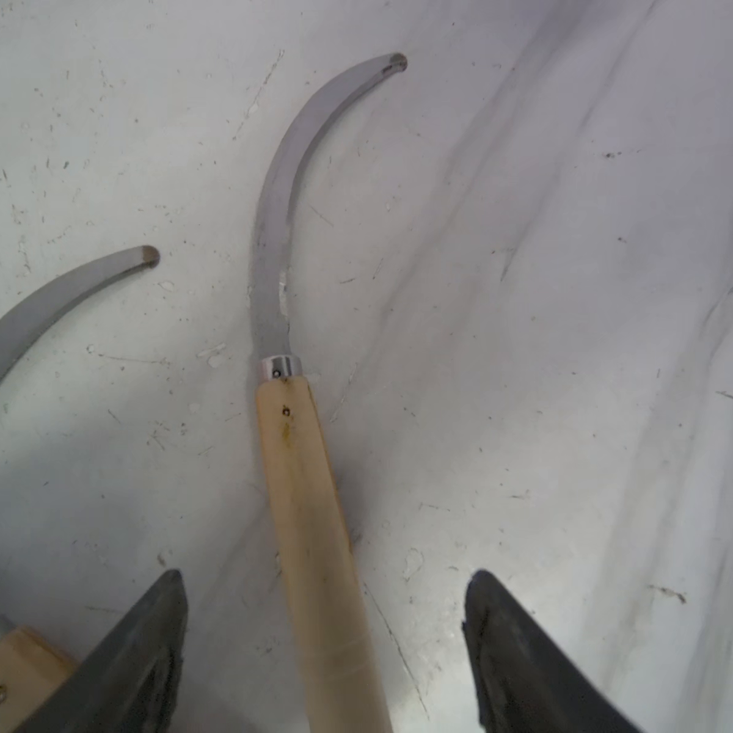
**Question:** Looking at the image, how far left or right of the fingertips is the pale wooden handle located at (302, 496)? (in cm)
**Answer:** 1.0 centimetres left

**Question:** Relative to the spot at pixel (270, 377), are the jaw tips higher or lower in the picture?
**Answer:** Lower

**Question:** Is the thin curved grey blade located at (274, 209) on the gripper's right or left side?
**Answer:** Left

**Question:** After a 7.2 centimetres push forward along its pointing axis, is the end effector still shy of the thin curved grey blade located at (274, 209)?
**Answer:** Yes

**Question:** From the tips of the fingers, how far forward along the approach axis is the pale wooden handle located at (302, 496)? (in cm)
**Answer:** 3.6 centimetres

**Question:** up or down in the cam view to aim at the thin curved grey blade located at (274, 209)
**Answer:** Up

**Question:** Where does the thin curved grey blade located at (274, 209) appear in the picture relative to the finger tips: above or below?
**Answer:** Above

